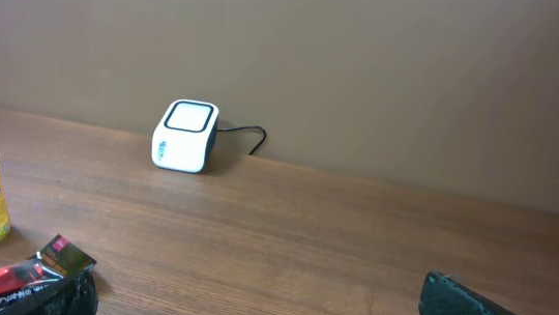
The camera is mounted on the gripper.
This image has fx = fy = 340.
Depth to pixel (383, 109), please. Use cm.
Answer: 59.8 centimeters
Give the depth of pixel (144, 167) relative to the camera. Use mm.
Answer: 539 millimeters
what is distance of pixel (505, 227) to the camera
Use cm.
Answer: 54.3 centimeters
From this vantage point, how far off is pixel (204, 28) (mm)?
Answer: 586 millimeters
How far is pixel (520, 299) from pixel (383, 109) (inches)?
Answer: 13.1 inches
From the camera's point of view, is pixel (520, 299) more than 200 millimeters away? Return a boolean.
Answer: true
